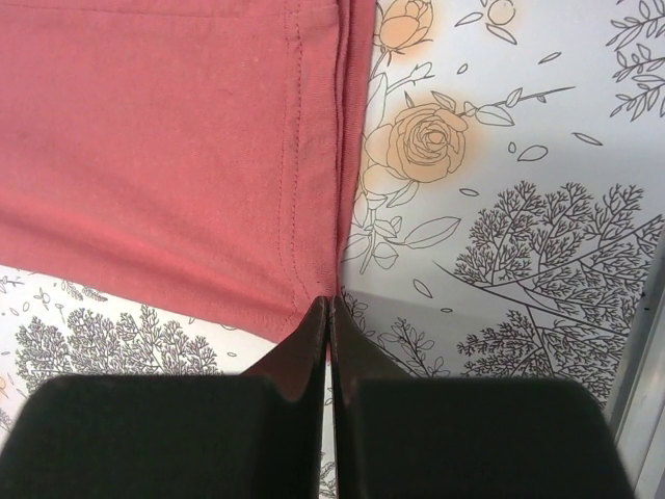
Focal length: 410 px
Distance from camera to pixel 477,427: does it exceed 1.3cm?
yes
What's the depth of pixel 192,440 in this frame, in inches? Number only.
1.2
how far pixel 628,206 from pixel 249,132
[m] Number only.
0.131
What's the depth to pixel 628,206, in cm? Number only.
12.0
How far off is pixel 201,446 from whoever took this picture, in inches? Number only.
1.2
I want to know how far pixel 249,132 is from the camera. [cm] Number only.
15.9
